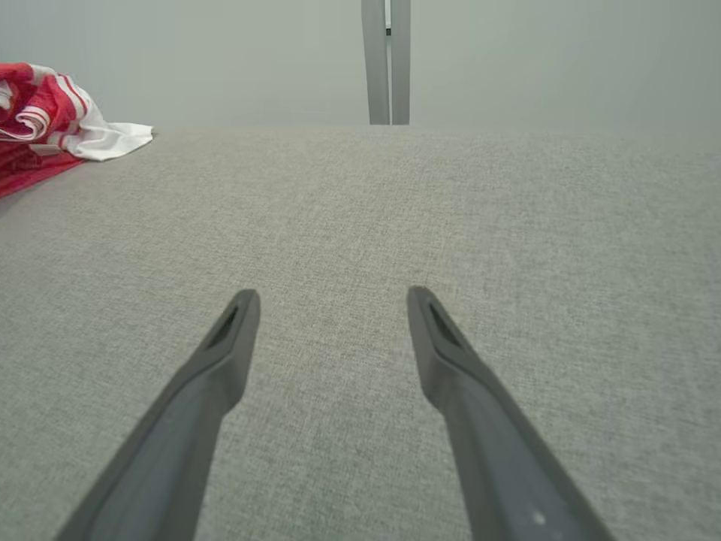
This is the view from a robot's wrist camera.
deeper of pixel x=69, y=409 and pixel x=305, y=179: pixel x=305, y=179
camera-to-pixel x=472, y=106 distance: 659 mm
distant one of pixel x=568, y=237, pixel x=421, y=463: pixel x=568, y=237
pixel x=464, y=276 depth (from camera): 192 mm
